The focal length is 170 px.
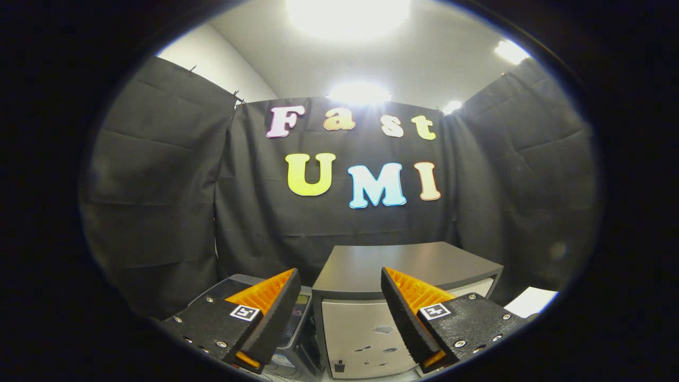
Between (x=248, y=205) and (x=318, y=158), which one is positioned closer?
(x=248, y=205)

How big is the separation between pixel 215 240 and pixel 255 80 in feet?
7.372

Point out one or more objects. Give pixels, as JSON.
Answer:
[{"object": "white ceiling", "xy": [424, 63]}, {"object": "box-like cabinet", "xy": [366, 329]}]

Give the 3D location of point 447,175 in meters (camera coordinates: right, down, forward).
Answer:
(0.706, -0.177, 1.031)

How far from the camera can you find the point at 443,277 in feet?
0.841

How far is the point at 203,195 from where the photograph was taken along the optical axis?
2.541 feet

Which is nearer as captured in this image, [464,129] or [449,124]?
[464,129]

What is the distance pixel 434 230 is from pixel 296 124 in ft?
4.153

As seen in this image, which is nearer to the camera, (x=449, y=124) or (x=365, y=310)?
(x=365, y=310)

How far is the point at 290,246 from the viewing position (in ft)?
3.164

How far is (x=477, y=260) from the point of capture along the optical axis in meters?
0.293

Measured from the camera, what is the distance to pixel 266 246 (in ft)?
3.097

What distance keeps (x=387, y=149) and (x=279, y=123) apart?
2.634ft

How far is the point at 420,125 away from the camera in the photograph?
3.716ft

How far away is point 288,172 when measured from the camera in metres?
1.063

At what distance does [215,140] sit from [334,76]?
2.060 m

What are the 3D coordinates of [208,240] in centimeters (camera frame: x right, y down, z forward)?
(-80.3, 28.8, 76.1)

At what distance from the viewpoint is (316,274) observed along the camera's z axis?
95.1 centimetres
